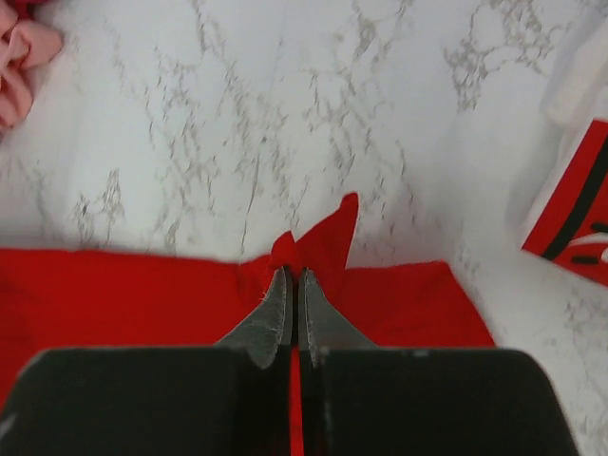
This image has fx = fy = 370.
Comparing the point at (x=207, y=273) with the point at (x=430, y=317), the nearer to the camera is the point at (x=430, y=317).
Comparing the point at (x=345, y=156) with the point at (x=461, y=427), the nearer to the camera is the point at (x=461, y=427).
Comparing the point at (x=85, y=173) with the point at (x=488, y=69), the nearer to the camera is the point at (x=488, y=69).
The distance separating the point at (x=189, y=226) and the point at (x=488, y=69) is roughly 26 centimetres.
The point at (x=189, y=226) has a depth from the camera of 33 centimetres.
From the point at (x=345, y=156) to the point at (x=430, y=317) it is 13 centimetres.
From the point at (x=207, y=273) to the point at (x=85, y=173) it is 18 centimetres.
